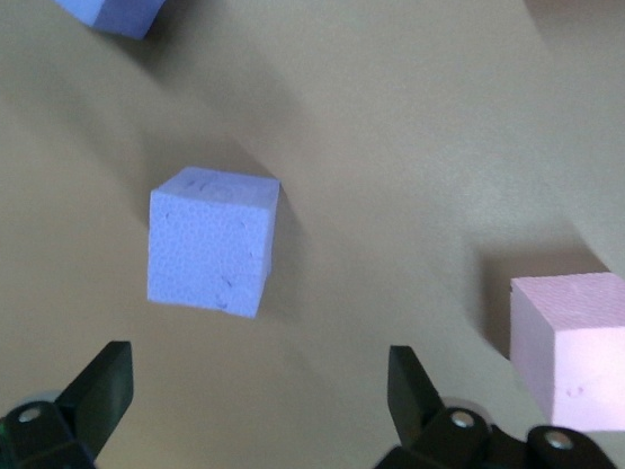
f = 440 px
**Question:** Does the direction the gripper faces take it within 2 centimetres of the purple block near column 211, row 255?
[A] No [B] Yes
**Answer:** A

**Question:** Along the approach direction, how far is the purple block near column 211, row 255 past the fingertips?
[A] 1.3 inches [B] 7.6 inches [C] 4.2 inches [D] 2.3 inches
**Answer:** D

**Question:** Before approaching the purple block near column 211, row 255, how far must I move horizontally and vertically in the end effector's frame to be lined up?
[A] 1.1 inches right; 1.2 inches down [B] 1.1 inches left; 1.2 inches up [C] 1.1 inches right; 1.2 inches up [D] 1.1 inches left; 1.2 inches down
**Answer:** B

